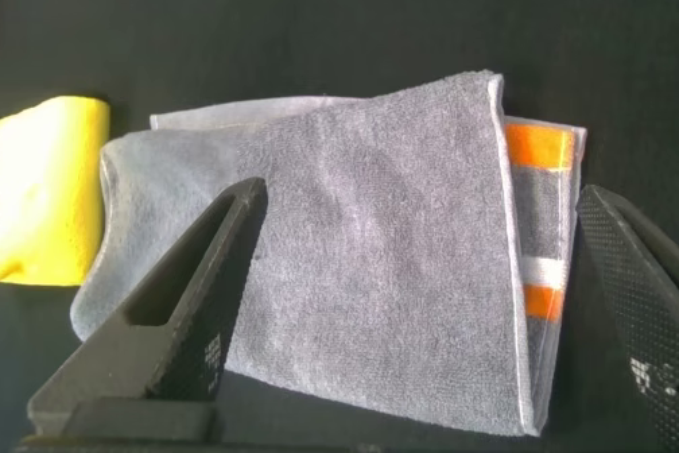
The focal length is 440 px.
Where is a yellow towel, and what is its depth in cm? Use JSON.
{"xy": [27, 244], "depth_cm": 32.9}
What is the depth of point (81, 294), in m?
0.34
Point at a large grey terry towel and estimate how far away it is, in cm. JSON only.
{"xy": [380, 326], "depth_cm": 25.2}
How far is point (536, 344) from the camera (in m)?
0.22
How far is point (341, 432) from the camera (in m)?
0.26
